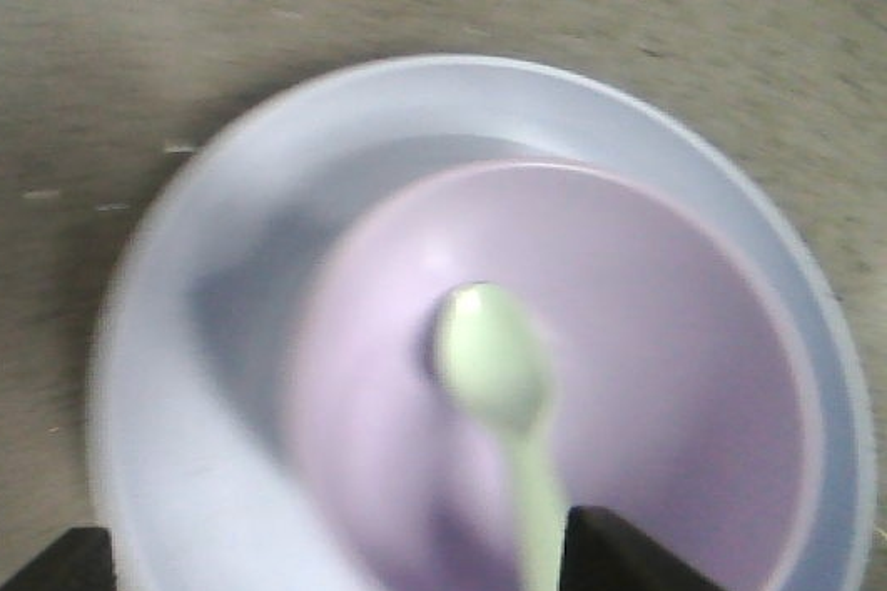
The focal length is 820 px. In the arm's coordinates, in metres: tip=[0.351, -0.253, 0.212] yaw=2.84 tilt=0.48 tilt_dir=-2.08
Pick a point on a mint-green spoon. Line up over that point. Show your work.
Mint-green spoon: at (491, 361)
Where the gripper would land: (279, 505)
Gap right in the image ≈ 0.060 m
Gap up in the image ≈ 0.043 m
Image right, in the arm's axes = (cos(yaw), sin(yaw)) = (cos(2.84), sin(2.84)) = (-0.955, 0.297)
Image up, in the arm's axes = (-sin(yaw), cos(yaw)) = (-0.297, -0.955)
Move = gap right × image right + gap up × image up = 0.060 × (-0.955, 0.297) + 0.043 × (-0.297, -0.955) = (-0.070, -0.023) m
Target = tip + move = (0.351, -0.253) + (-0.070, -0.023) = (0.281, -0.276) m
Distance to move = √((-0.070)² + (-0.023)²) = 0.074 m
Lined up before the move (within 0.02 m)? 0.074 ≥ 0.02, so no
